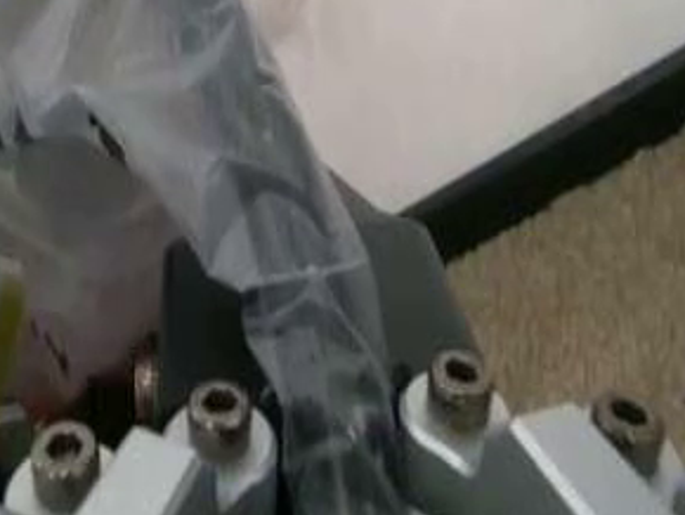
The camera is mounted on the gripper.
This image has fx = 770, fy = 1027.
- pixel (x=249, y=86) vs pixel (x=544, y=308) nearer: pixel (x=249, y=86)
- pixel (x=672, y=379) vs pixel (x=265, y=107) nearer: pixel (x=265, y=107)
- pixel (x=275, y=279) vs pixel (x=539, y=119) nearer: pixel (x=275, y=279)
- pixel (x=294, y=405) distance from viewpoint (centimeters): 10.0
